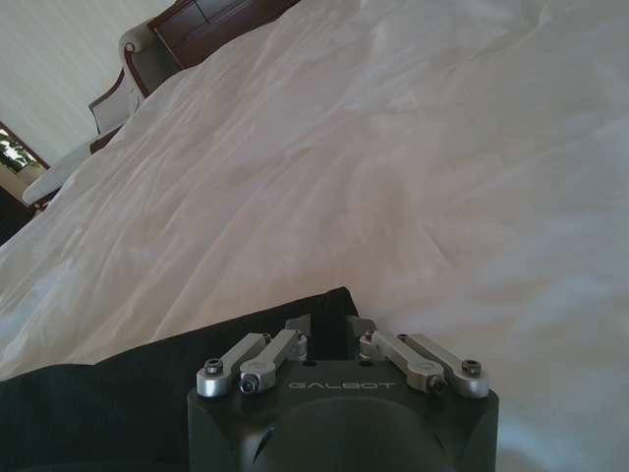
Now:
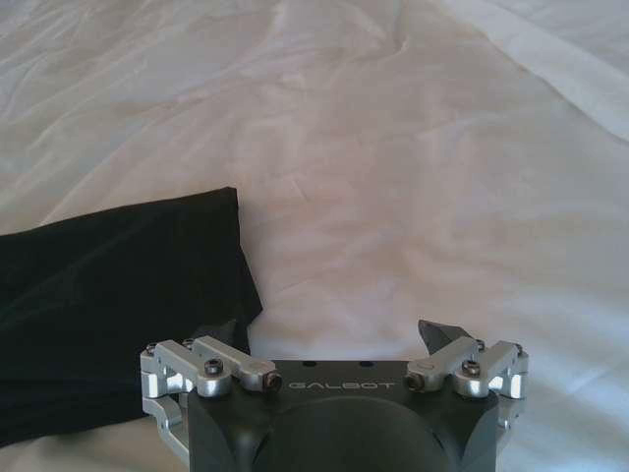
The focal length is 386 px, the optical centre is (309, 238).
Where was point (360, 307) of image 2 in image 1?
[555, 429]
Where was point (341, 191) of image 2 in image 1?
[489, 234]
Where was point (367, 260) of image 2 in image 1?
[550, 341]
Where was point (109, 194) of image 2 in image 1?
[226, 272]
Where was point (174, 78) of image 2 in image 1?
[281, 133]
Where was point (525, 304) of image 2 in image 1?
out of view
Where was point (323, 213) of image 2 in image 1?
[469, 270]
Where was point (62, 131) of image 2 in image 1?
[187, 211]
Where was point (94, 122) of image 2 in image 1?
[213, 196]
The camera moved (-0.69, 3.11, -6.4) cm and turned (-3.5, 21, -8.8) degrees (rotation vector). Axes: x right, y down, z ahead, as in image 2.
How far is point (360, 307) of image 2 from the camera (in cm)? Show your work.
In image 1: (555, 429)
Lens distortion: small
Corrected for the turn = (555, 429) rotated by (3.5, -21, 8.8) degrees = (360, 398)
Shift in y = 398 − 307 = 91 px
Pixels from centre = 398 − 238 = 160 px
Depth = (focal length × move down − pixels from centre × move ahead) ÷ shift = (386 × 3.11 − 160 × (-6.4)) ÷ 91 = (1200.46 − (-1024)) ÷ 91 = 2224.46 ÷ 91 = 24.4 cm
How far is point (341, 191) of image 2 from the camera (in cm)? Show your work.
In image 1: (489, 234)
Lens distortion: small
Corrected for the turn = (489, 234) rotated by (3.5, -21, 8.8) degrees = (337, 226)
Shift in y = 226 − 191 = 35 px
Pixels from centre = 226 − 238 = -12 px
Depth = (focal length × move down − pixels from centre × move ahead) ÷ shift = (386 × 3.11 − (-12) × (-6.4)) ÷ 35 = (1200.46 − 76.8) ÷ 35 = 1123.66 ÷ 35 = 32.1 cm
